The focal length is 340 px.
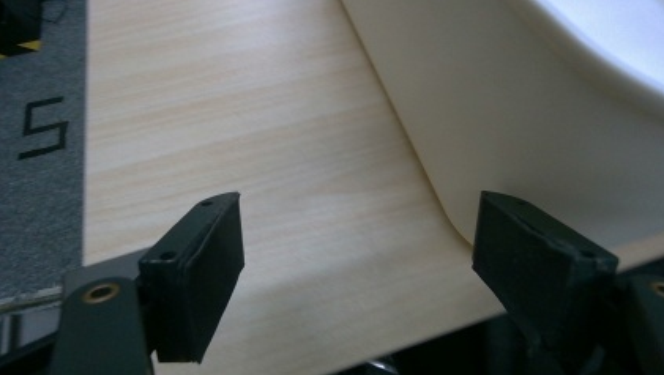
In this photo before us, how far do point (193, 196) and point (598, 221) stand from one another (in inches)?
5.85

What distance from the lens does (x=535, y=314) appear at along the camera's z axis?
2.94 inches

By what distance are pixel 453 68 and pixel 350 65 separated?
0.341 ft

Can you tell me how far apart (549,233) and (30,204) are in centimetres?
114.4

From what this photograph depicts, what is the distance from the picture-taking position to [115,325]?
54 millimetres

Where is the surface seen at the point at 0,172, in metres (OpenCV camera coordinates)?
(-0.881, -0.040, 0.908)

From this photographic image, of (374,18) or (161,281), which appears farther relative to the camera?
(374,18)

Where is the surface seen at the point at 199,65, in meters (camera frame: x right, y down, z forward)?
(-0.074, -0.068, 0.190)

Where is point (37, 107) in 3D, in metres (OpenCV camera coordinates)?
(-0.867, -0.234, 1.001)

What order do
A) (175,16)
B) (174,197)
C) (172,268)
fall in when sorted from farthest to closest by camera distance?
(175,16)
(174,197)
(172,268)

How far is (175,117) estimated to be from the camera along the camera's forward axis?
176 millimetres

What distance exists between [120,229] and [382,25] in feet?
0.49

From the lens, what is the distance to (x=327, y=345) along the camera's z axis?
13.2 cm

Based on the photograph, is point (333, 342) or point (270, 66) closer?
point (333, 342)

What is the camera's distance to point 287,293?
0.14 m

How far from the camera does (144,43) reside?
19.9 cm

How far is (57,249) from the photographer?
32.34 inches

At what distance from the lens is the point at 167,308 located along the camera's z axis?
6.7 centimetres

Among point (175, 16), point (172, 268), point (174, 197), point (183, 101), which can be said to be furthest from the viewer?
point (175, 16)

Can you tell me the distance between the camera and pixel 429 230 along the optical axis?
0.15 meters

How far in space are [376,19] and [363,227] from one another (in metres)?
0.10

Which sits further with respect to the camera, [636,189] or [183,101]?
[183,101]

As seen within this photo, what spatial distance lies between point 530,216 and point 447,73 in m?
0.05
